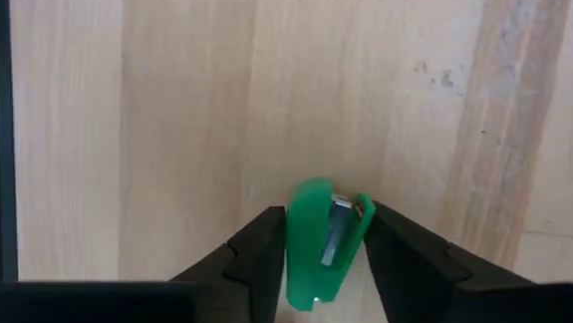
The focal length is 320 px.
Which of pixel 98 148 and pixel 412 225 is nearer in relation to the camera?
pixel 412 225

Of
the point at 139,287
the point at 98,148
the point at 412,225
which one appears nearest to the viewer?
the point at 139,287

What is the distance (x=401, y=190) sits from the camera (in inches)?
3.89

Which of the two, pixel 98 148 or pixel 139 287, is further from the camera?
pixel 98 148

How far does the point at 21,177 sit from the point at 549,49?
168mm

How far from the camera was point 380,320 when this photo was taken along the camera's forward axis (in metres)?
0.107

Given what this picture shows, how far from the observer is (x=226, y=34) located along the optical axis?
0.310 feet

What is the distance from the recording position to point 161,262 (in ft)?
0.360

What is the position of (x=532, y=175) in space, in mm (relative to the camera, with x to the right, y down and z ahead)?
(74, 4, 95)

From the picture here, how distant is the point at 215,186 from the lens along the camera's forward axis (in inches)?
4.07

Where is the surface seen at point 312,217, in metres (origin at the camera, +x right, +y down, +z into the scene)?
(0.007, 0.015, 0.088)

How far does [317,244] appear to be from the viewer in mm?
89

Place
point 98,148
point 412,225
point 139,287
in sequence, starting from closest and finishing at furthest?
point 139,287
point 412,225
point 98,148

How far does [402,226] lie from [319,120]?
3.8 centimetres

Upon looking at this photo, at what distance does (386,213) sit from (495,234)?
0.038m

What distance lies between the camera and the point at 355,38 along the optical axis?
9.2 centimetres

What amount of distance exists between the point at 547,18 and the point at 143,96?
0.119 meters

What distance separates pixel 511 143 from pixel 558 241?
36 mm

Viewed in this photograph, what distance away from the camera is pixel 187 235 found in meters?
0.107

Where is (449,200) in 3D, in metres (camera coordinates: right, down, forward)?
(0.051, 0.012, 0.098)

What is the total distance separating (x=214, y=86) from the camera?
0.098 m
